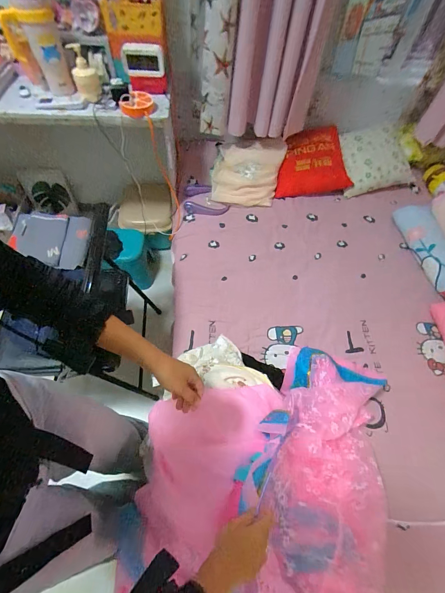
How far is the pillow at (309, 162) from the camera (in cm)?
134.4
